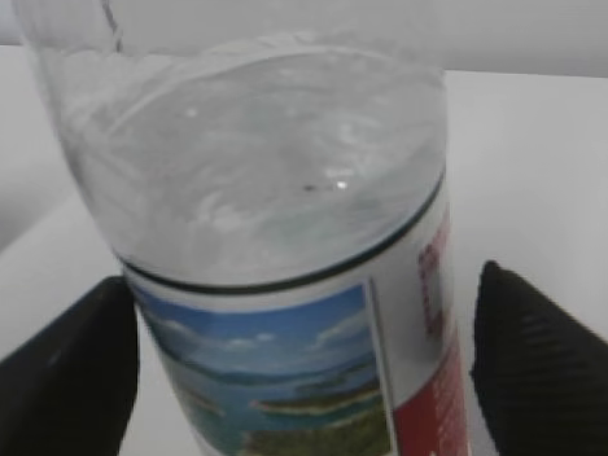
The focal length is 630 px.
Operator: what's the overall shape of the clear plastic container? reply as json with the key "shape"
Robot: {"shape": "cylinder"}
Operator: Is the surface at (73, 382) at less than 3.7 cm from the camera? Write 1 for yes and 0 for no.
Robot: 0
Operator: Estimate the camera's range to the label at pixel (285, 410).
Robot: The distance between the lens and the label at pixel (285, 410) is 11.0 cm.
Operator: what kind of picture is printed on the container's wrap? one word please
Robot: landscape
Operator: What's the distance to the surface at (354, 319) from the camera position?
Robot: Looking through the camera, the surface at (354, 319) is about 10.2 cm away.
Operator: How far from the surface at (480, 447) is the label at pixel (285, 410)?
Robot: Measured in 3D, the distance from the label at pixel (285, 410) to the surface at (480, 447) is 11.5 cm.
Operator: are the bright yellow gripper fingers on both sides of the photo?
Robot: both sides, but they're black
